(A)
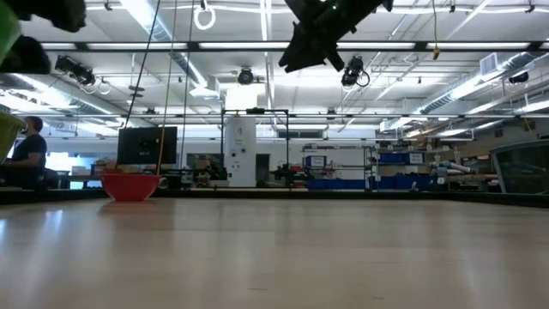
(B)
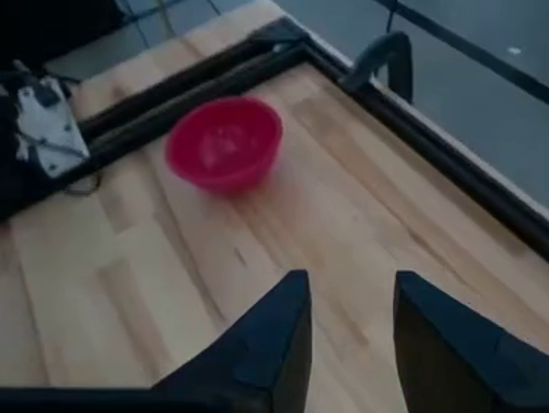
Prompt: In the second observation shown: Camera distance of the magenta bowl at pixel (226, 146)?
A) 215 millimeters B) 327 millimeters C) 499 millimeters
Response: C)

